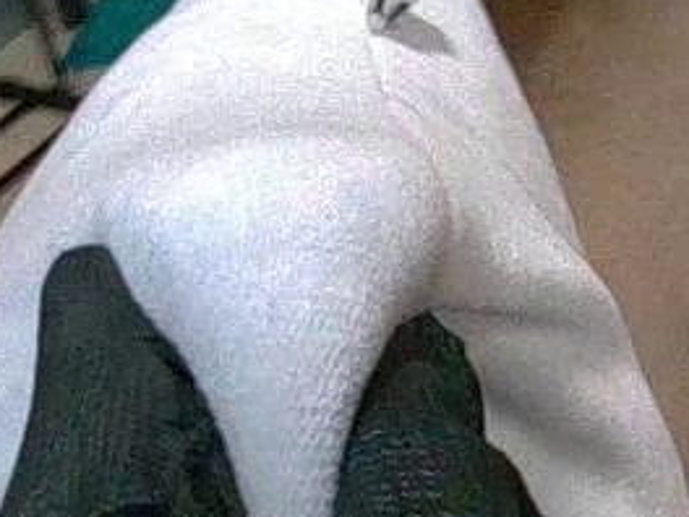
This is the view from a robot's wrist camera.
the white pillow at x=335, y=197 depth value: 2.8 in
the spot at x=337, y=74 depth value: 4.7 in
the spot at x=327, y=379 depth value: 2.5 in
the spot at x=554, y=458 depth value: 4.6 in
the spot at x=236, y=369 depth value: 2.6 in
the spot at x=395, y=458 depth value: 2.5 in
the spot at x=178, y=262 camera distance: 2.8 in
